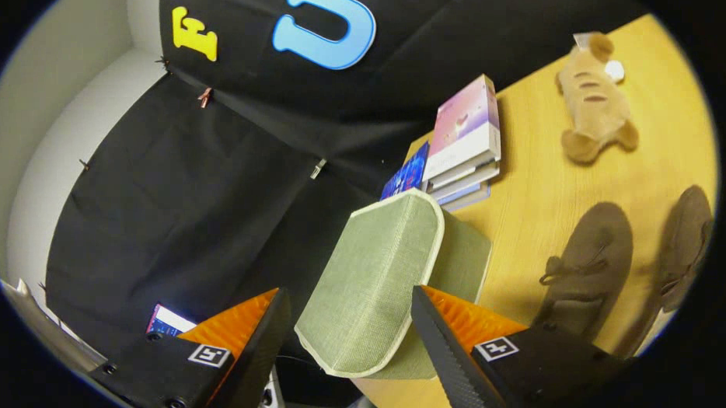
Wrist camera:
Point to the storage box. (391, 279)
Find the wooden table. Give the pixel, then the depth in inches. (546, 209), 11.5 inches
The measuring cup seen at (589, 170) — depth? I can't tell, because I don't see any measuring cup.
